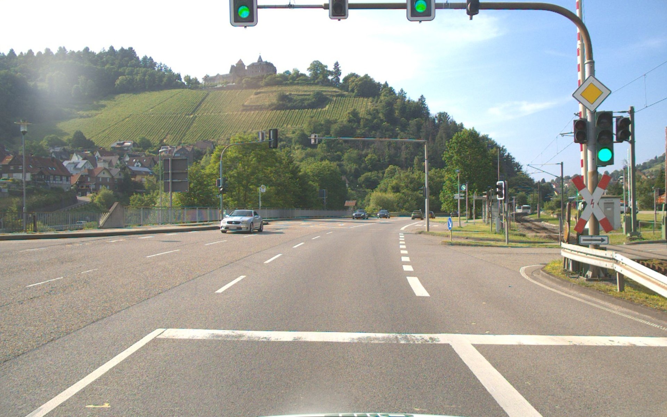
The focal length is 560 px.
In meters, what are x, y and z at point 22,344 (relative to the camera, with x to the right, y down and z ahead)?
(-3.43, 1.44, 6.08)

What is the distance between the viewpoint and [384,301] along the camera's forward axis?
30.9 feet

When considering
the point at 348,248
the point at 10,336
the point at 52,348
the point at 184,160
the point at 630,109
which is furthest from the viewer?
the point at 184,160

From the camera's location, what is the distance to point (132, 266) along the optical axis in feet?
45.2

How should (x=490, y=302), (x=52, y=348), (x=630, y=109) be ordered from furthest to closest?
(x=630, y=109)
(x=490, y=302)
(x=52, y=348)

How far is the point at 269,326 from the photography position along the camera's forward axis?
24.0ft

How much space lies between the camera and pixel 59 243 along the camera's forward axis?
68.8 ft

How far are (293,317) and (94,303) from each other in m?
3.22

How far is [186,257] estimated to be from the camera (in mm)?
16476

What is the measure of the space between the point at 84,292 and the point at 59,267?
13.7 feet

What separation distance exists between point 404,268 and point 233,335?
8970 millimetres

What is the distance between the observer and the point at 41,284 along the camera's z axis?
34.3 ft

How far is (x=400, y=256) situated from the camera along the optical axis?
62.7ft

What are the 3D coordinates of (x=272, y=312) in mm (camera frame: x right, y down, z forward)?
(-987, 1515, 8328)

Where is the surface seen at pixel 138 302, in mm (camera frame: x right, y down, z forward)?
(-3164, 1461, 8833)

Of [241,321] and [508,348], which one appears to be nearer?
[508,348]

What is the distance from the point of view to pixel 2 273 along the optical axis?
11771 millimetres

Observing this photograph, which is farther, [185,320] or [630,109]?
[630,109]

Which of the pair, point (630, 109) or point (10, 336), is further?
point (630, 109)

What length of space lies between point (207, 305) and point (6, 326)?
2.74 meters

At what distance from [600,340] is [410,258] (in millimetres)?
11699

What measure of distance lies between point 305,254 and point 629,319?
471 inches

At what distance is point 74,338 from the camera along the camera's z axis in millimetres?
6415
